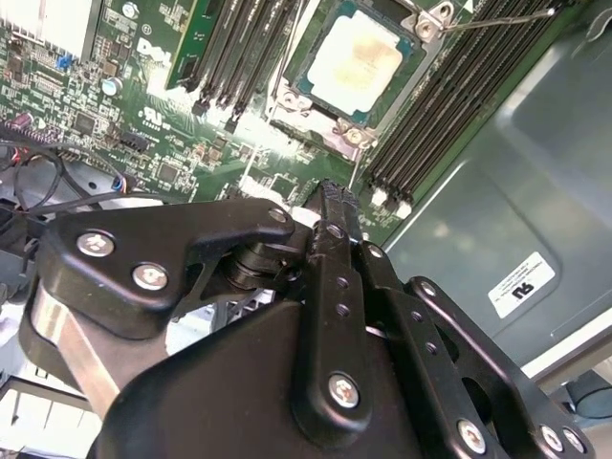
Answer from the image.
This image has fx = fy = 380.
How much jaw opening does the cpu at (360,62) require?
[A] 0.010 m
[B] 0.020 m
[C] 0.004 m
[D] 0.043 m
D

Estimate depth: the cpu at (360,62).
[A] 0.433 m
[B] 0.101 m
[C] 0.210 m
C

